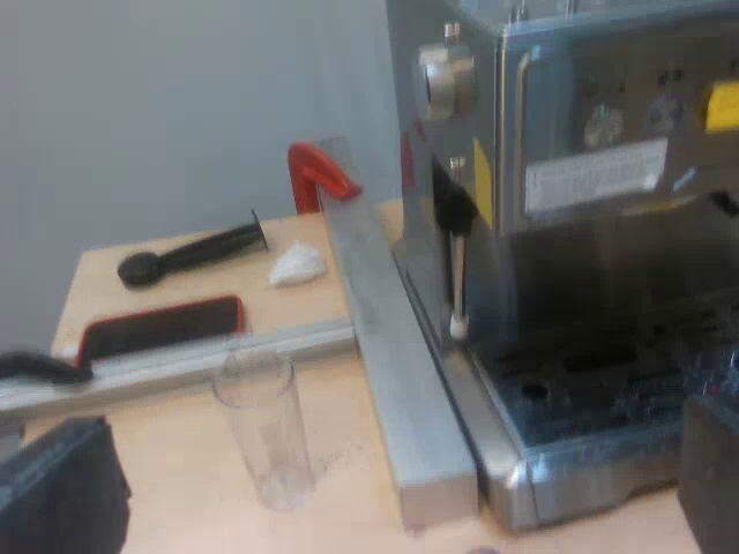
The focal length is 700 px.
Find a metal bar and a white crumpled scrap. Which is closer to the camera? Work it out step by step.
Metal bar: at (388, 346), depth ≈ 55.2 cm
White crumpled scrap: at (297, 264), depth ≈ 72.2 cm
Comparison: 55.2 < 72.2
Answer: metal bar
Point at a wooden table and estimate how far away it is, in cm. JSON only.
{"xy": [173, 450], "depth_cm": 55.6}
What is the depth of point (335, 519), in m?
0.486
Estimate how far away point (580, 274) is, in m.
0.515
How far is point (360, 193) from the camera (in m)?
0.769
